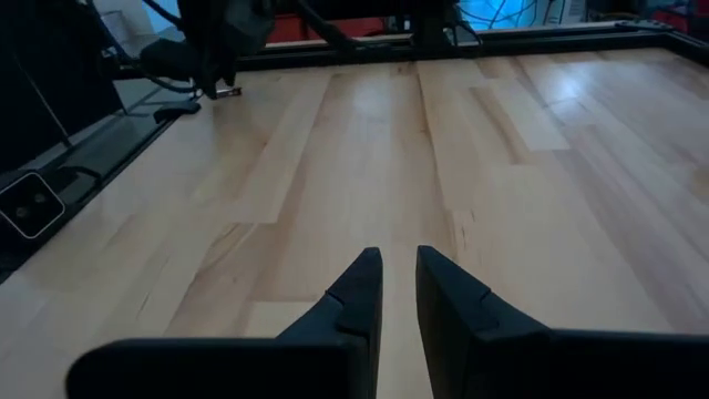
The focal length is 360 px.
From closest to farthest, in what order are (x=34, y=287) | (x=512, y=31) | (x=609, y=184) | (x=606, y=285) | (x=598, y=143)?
(x=606, y=285) < (x=34, y=287) < (x=609, y=184) < (x=598, y=143) < (x=512, y=31)

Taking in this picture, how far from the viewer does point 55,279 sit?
0.864 ft

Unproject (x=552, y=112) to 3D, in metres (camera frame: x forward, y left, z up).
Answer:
(0.417, -0.227, 0.104)

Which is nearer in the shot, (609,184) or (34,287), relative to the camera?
(34,287)

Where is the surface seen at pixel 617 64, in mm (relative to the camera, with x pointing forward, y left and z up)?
(519, -379, 199)

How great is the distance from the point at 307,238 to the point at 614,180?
26.5 cm

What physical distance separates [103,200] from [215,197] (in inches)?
4.46

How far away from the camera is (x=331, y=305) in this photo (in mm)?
70

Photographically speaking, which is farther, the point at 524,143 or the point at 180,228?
the point at 524,143

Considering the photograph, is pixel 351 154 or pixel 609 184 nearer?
pixel 609 184

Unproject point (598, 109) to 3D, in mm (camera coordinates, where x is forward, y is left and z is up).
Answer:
(413, -280, 107)

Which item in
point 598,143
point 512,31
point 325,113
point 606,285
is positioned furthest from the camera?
point 512,31

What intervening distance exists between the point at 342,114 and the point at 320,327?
41.4 cm

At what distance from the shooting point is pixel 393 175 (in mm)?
339

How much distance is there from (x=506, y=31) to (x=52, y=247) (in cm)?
70.4

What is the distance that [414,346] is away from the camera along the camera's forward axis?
0.662 feet

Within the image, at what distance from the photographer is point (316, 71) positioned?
1.973 feet

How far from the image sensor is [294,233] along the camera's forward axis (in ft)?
0.934

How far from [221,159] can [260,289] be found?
0.652ft

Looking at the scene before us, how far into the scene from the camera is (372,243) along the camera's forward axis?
270 millimetres

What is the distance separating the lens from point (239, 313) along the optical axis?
0.750 ft

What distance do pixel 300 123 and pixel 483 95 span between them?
0.238 metres

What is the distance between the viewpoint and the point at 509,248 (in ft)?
0.835
